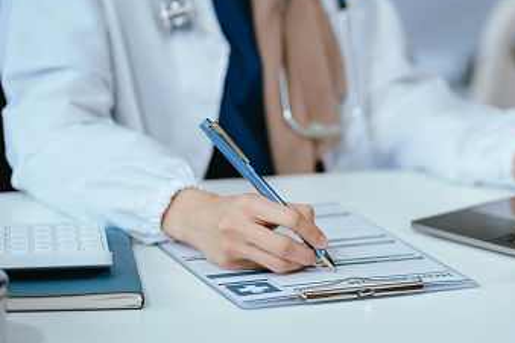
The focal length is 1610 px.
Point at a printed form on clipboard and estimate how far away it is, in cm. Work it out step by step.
Location: (324, 284)
Edge pixels: (169, 254), (473, 281)
Apparent size = √((473 − 169)² + (281 − 254)²) = 305 px
Real size ≈ 25.5 cm
Depth = focal length × real size ÷ apparent size = 1610 × 25.5 ÷ 305 = 134.6 cm
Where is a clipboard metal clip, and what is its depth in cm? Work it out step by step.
Location: (360, 289)
Edge pixels: (298, 292), (423, 283)
Apparent size = √((423 − 298)² + (292 − 283)²) = 125 px
Real size ≈ 10.1 cm
Depth = focal length × real size ÷ apparent size = 1610 × 10.1 ÷ 125 = 130.1 cm
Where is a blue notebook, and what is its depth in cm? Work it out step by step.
Location: (81, 284)
Edge pixels: (8, 298), (139, 273)
Apparent size = √((139 − 8)² + (298 − 273)²) = 133 px
Real size ≈ 10.5 cm
Depth = focal length × real size ÷ apparent size = 1610 × 10.5 ÷ 133 = 127.1 cm
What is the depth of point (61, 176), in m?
1.51
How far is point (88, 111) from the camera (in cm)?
157.9
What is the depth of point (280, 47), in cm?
180.5
